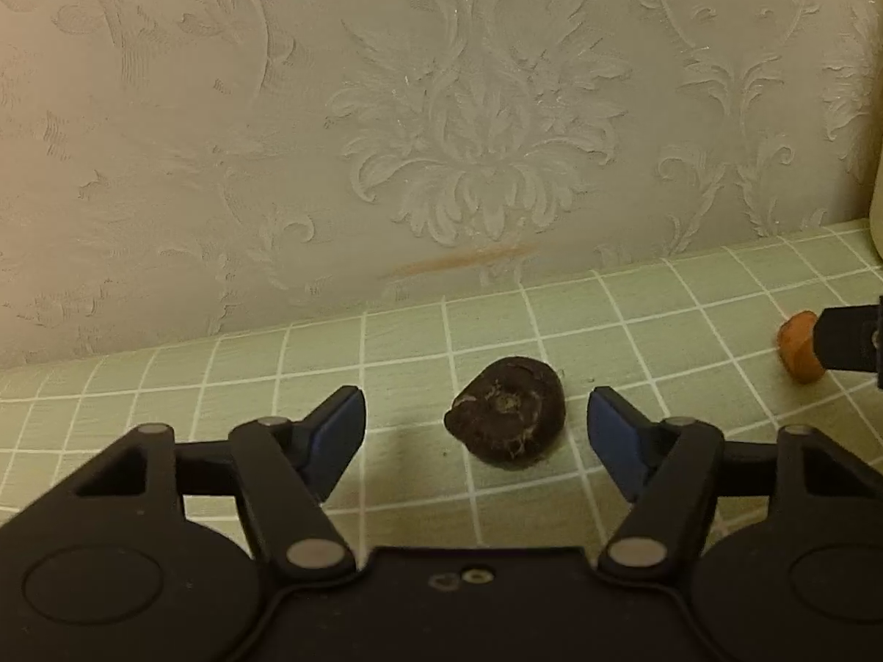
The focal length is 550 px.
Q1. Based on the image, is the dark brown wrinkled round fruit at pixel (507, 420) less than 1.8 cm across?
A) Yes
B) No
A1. B

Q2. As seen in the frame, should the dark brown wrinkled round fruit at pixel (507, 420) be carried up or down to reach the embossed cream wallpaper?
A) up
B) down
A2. A

